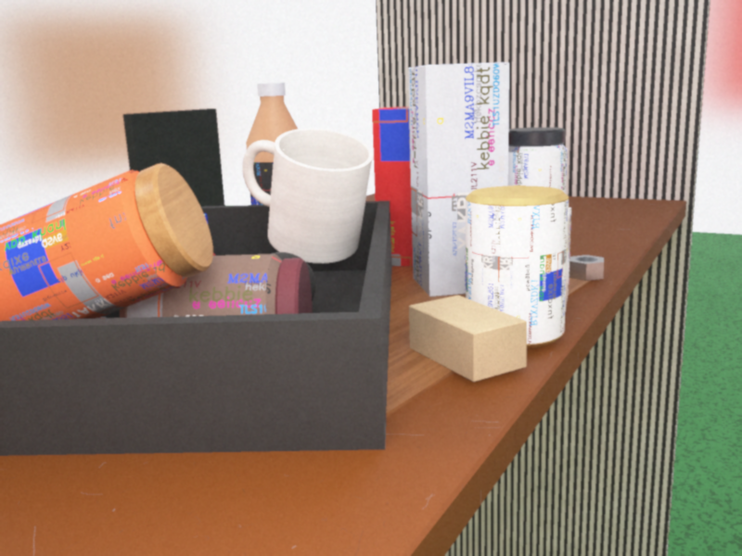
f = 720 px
the depth at the jar located at x=103, y=247? Tell me briefly.
It's about 39.6 centimetres away.

For my depth test, please say which of the surface at x=309, y=304 and the surface at x=235, y=230 is the farther object. Tell me briefly.
The surface at x=235, y=230 is farther.

Does the gap between the lens and the box located at x=468, y=336 exceed 20 centimetres? (yes/no)
Yes

how far the jar located at x=103, y=247 from the box located at x=468, y=336
Tell me briefly.
roughly 22.7 centimetres

What's the depth to the surface at x=571, y=157? Tell me briefly.
Somewhere near 120.4 centimetres.

What's the distance from my viewpoint to the can located at x=519, y=255? Tell me briefly.
It's 50.1 centimetres away.

